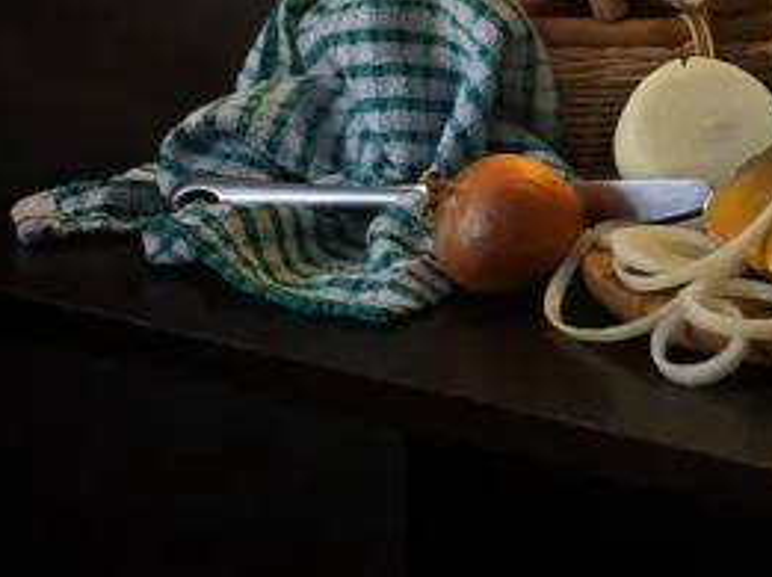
Q1. Between the wicker basket at column 625, row 22 and the blue checkered towel at column 338, row 119, how far is it (m)? Answer in JSON.
A1. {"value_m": 0.17}

Q2. Looking at this photo, what's the depth of the wicker basket (m)? Answer in JSON.
A2. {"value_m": 1.84}

Q3. Is the distance from the camera to the spot at pixel column 84, row 93 greater than the distance to the knife? Answer in JSON.
A3. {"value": true}

Q4. Depth to the blue checkered towel, please. (Unit: m) Answer in JSON.
A4. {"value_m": 1.81}

Q5. Work out which of the spot at pixel column 664, row 99 and the spot at pixel column 60, row 66 is closer to the camera. Answer in JSON.
A5. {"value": "spot at pixel column 664, row 99"}

